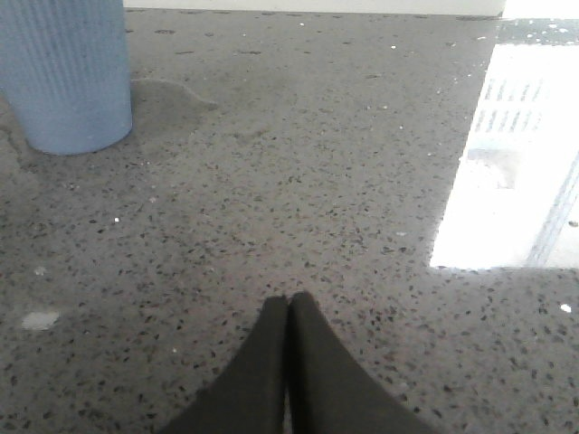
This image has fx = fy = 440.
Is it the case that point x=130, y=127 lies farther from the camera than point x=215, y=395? Yes
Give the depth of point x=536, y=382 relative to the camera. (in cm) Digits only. 14.5
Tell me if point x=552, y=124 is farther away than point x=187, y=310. Yes
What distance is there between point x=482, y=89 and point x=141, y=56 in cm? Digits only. 28.0
